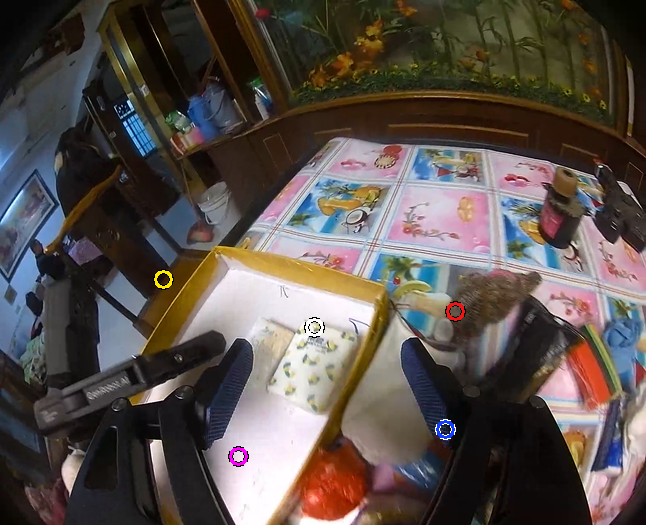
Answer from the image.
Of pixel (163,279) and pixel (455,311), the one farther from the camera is pixel (163,279).
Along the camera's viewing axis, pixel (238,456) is 7 inches out.
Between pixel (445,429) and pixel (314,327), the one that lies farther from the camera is pixel (314,327).
